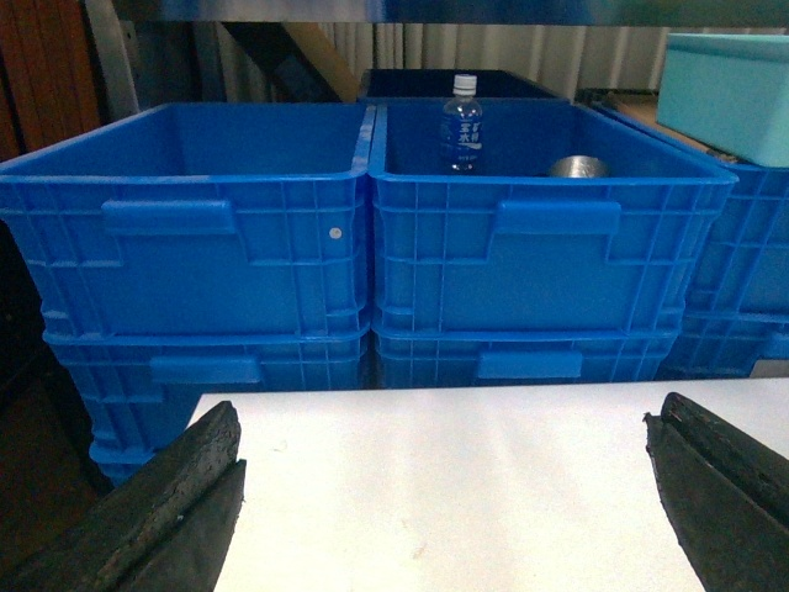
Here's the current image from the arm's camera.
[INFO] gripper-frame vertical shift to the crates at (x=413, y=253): Down: 11 cm.
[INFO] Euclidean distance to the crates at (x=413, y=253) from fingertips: 35 cm.
